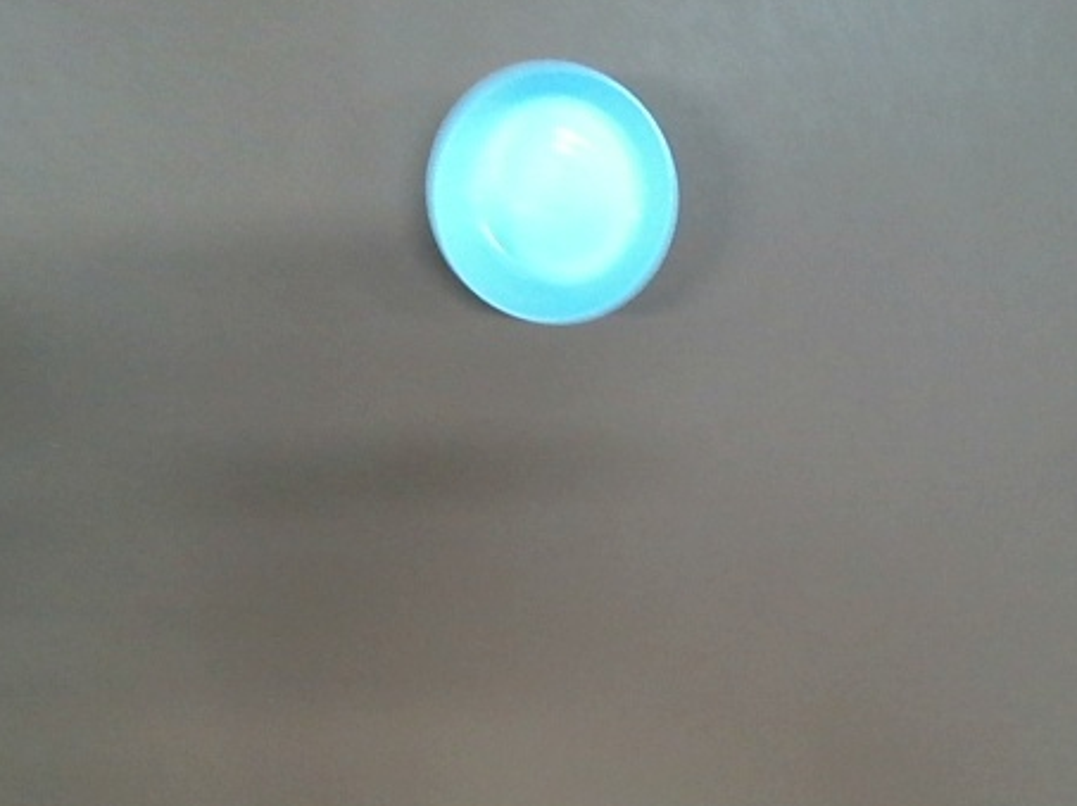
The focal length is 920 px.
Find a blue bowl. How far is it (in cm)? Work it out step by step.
Location: (552, 191)
Opposite edges: (552, 60), (552, 324)
Size in the image = 324 − 60 = 264 px
Physical size ≈ 12.5 cm
Depth = focal length × physical size ÷ size in the image = 920 × 12.5 ÷ 264 = 43.6 cm
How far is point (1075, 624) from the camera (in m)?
0.580
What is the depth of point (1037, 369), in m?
0.512
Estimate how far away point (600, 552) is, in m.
0.574
